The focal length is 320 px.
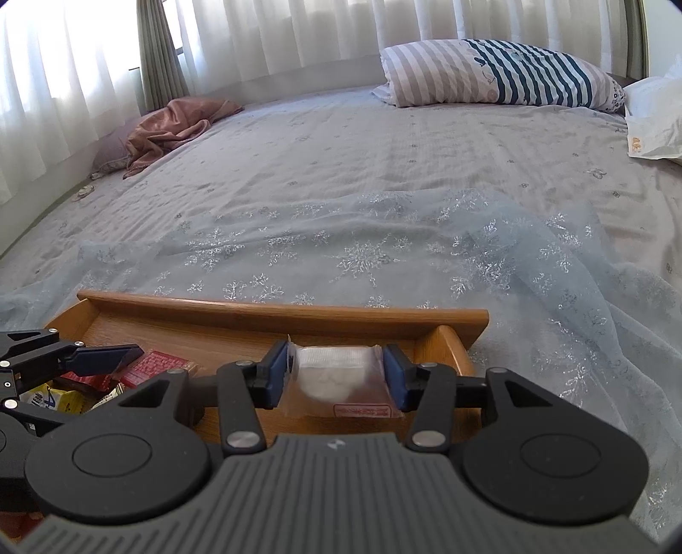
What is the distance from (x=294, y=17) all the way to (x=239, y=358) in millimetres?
1454

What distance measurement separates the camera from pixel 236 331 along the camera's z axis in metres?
0.207

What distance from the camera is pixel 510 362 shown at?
0.158m

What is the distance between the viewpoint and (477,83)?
2.370 ft

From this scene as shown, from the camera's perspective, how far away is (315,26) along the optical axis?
1075mm

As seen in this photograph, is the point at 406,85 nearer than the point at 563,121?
No

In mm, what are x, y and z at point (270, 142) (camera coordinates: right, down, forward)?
(-148, -285, 647)

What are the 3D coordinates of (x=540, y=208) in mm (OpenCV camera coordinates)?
(219, -70, 290)

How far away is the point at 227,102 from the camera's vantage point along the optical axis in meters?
1.236

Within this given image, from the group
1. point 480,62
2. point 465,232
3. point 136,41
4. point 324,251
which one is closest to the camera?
point 465,232

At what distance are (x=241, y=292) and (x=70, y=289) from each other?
0.869 ft

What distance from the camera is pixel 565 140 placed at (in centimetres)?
47.3

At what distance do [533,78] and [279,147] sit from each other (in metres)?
0.815

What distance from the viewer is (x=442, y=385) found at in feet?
0.263

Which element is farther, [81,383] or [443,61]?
[443,61]

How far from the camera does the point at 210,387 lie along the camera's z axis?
3.41 inches

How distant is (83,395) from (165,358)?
9.1cm
